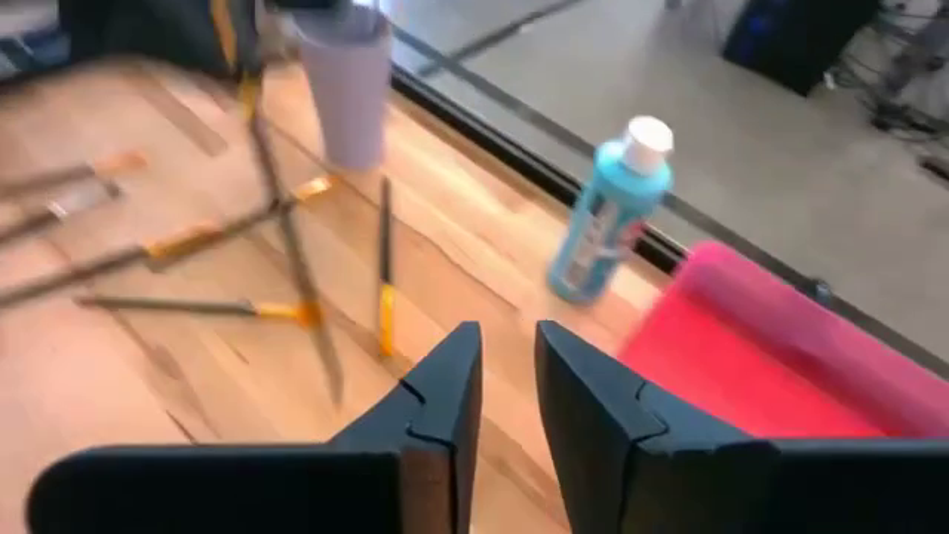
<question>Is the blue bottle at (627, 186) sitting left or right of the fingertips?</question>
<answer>right</answer>
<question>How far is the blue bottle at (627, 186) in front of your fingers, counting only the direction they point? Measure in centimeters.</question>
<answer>20.6</answer>
